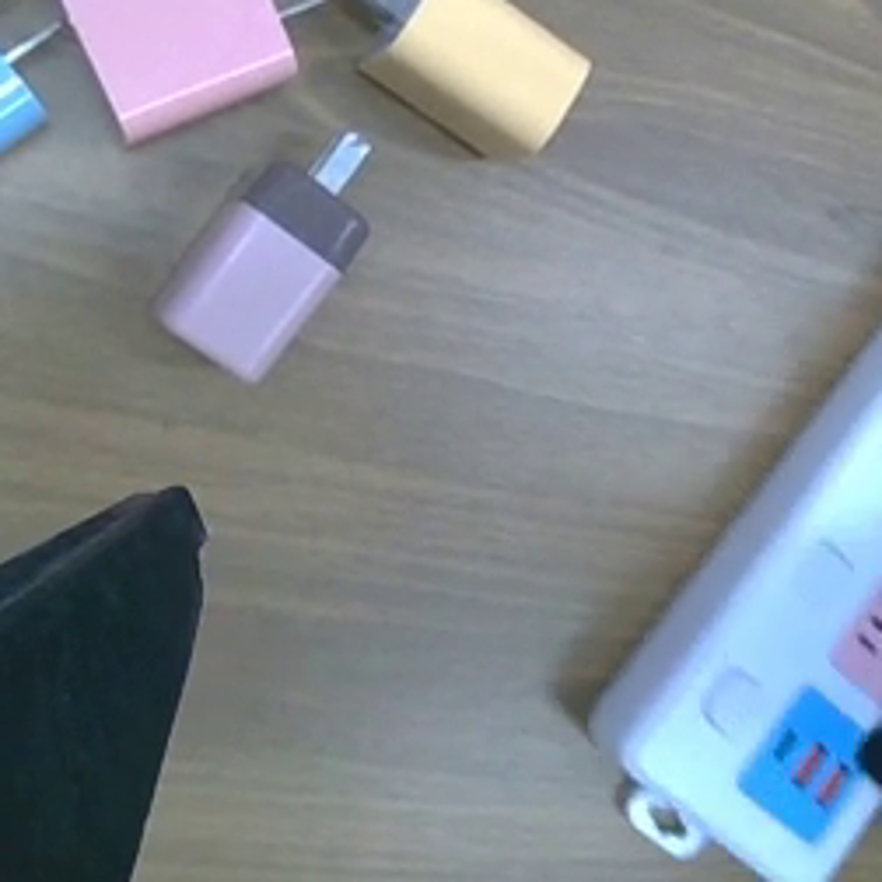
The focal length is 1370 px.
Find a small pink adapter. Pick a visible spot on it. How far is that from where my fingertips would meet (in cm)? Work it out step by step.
Where the fingertips would meet: at (572, 519), depth ≈ 14.9 cm
Small pink adapter: at (253, 278), depth ≈ 29.4 cm
Forward = object depth - fingertip depth = 29.4 - 14.9 = 14.5 cm
Right of the fingertips ≈ -7.4 cm
Down from the fingertips ≈ -3.6 cm
Distance = √(forward² + right² + down²) = √(14.5² + (-7.4)² + (-3.6)²) = 16.7 cm
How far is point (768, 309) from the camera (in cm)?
39.2
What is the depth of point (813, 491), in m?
0.37
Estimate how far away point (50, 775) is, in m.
0.11
